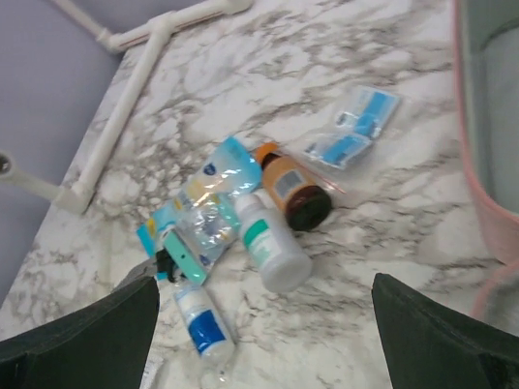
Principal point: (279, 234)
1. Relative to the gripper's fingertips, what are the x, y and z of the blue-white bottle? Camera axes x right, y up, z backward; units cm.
(-5.5, -7.3, -19.0)
